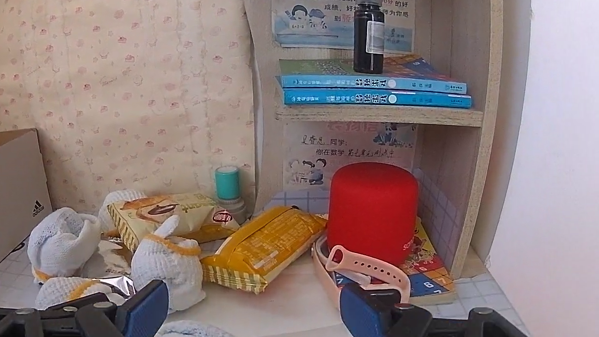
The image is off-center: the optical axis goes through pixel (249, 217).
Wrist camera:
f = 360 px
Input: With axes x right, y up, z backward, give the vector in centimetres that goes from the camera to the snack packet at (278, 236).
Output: (1.8, -2.9, -29.5)
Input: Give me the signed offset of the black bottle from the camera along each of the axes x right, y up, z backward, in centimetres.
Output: (8.1, 13.1, -22.8)
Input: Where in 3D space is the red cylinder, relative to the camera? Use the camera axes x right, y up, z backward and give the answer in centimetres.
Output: (8.6, -0.8, -26.0)
